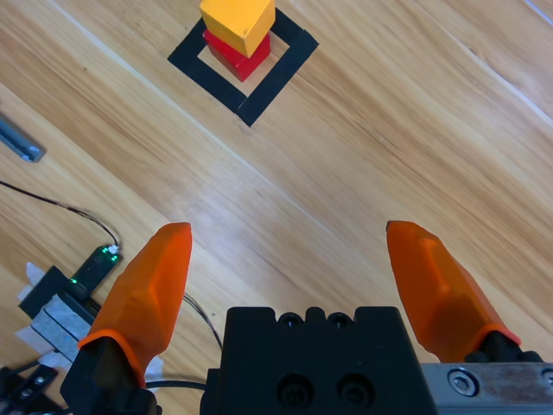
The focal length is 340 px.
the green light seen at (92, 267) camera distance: 12.6 inches
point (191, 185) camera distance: 12.9 inches
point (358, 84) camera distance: 12.7 inches
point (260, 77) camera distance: 12.7 inches
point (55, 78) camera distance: 12.6 inches
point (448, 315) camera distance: 4.1 inches
